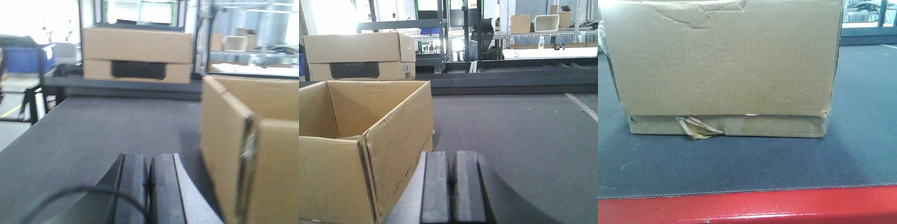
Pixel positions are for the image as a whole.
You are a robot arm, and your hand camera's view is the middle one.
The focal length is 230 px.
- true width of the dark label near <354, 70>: 7.9 cm
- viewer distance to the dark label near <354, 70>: 112.1 cm
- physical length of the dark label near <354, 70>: 25.0 cm
